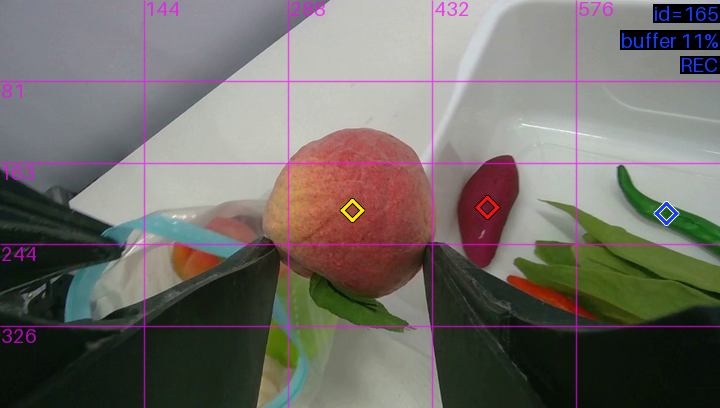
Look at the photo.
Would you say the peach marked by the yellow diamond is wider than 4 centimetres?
yes
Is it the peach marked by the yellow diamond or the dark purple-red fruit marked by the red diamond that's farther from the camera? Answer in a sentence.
Given the peach marked by the yellow diamond and the dark purple-red fruit marked by the red diamond, the farther one from the lens is the dark purple-red fruit.
